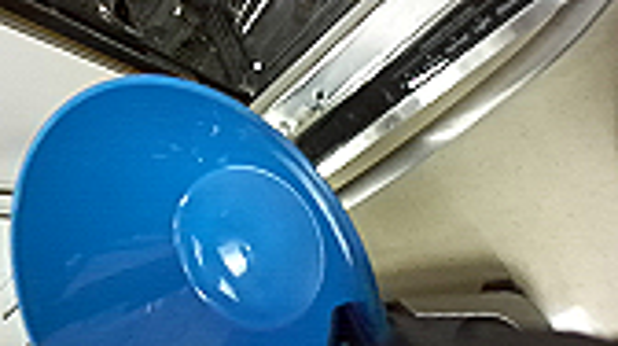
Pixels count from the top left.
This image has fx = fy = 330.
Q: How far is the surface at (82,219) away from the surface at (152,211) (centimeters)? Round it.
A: That's roughly 3 centimeters.
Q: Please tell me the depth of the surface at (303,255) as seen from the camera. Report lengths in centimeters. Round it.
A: About 17 centimeters from the camera.
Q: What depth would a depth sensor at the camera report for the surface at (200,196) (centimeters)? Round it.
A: Looks like 20 centimeters.
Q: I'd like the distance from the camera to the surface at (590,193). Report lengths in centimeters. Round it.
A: The surface at (590,193) sits about 67 centimeters away.
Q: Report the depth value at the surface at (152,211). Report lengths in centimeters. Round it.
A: It's 20 centimeters away.
